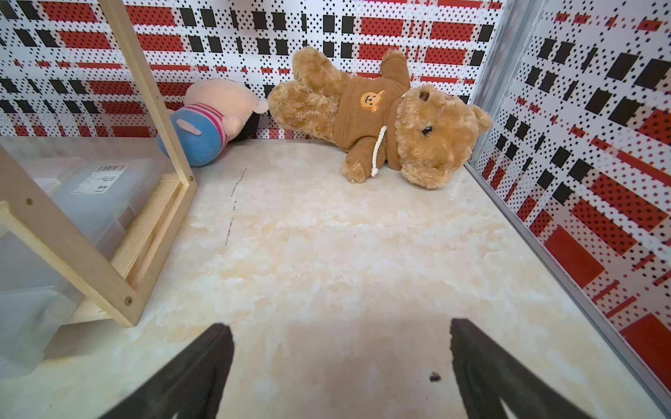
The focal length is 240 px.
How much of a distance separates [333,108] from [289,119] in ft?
0.246

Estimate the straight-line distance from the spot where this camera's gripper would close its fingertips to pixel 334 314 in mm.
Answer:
128

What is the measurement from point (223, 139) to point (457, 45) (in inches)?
16.84

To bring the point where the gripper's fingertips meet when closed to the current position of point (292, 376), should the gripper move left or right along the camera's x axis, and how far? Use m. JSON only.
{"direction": "left", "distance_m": 0.035}

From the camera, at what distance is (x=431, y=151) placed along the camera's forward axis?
1.036 feet

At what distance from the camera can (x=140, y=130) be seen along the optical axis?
1.534 feet

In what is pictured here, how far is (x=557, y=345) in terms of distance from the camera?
0.207 meters

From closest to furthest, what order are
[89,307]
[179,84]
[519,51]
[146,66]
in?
1. [89,307]
2. [146,66]
3. [519,51]
4. [179,84]

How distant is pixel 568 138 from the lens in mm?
309

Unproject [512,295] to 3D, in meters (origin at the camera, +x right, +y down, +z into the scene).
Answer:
(0.179, 0.085, 0.241)

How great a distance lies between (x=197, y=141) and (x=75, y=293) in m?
0.220

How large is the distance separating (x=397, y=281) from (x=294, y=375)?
12.6 cm

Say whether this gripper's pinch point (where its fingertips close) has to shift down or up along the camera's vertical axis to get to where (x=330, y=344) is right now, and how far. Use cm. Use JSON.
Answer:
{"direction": "down", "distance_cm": 5.8}

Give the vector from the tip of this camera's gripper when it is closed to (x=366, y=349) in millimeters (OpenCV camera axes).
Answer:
(24, 61, 101)

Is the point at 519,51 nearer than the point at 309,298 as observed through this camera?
No

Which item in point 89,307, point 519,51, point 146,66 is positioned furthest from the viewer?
point 519,51

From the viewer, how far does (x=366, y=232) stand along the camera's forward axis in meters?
0.294

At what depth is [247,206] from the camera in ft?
1.037

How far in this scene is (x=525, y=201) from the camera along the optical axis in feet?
1.235

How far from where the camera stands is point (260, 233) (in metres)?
0.281

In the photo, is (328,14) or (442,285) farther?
(328,14)

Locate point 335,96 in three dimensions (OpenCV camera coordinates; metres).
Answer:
(-0.002, -0.171, 0.393)

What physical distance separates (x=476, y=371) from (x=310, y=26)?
0.463 metres

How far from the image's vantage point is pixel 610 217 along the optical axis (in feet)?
0.869

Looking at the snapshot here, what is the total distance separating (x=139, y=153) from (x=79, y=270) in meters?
0.341

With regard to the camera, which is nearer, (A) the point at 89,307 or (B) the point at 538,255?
(A) the point at 89,307

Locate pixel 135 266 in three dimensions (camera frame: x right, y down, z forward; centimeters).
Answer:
(-18.2, 5.1, 21.2)
